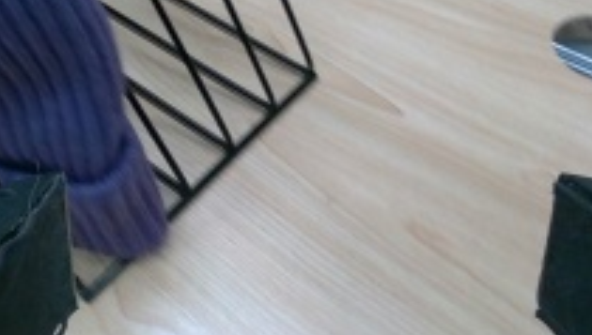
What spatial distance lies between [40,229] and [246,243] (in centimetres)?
18.7

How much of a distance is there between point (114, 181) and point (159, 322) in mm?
64

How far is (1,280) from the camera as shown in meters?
0.070

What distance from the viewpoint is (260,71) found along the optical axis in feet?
1.010

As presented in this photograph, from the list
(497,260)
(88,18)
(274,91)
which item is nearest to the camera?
(88,18)

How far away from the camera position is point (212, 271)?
258 mm

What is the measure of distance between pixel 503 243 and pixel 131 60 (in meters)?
0.208

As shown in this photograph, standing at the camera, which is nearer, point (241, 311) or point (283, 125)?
point (241, 311)

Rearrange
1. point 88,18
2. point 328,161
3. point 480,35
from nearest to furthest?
1. point 88,18
2. point 328,161
3. point 480,35

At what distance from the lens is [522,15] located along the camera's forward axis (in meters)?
0.350

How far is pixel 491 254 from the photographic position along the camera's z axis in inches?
10.54

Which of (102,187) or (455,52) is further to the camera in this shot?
(455,52)

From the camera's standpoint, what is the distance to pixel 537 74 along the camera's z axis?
1.067 ft

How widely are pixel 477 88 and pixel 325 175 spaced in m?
0.095

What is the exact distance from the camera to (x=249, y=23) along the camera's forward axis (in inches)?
13.54

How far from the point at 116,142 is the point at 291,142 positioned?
4.14 inches

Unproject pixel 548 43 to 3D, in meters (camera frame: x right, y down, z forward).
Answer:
(0.135, -0.067, 0.338)

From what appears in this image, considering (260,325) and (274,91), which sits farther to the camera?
(274,91)

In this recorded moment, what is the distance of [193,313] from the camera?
24.7 centimetres

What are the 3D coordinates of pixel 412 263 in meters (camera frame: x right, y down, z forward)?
(0.049, 0.041, 0.264)

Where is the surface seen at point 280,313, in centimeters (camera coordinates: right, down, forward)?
(-0.7, 5.9, 24.9)

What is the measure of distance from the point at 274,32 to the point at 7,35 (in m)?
0.187

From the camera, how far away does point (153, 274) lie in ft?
0.843
